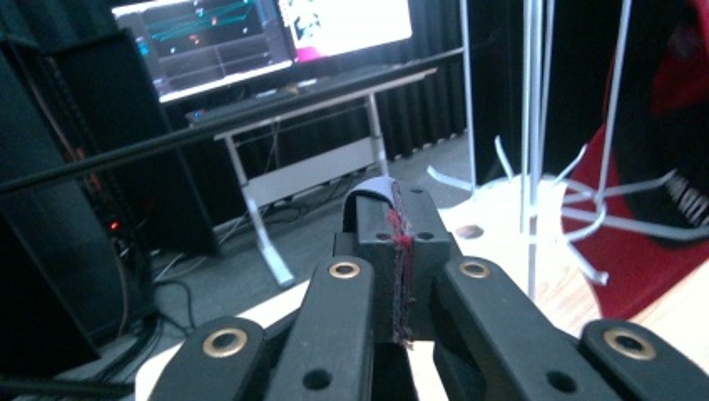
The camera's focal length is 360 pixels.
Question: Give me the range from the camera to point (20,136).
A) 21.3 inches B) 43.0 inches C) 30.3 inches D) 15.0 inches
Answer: B

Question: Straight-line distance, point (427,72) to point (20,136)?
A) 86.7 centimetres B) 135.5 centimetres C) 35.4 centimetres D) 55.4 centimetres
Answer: B

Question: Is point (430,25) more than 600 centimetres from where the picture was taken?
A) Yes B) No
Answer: B

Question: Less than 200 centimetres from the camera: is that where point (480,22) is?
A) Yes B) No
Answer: A

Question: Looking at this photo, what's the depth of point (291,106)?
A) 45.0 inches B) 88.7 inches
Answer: A

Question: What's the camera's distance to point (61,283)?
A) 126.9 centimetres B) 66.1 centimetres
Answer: A

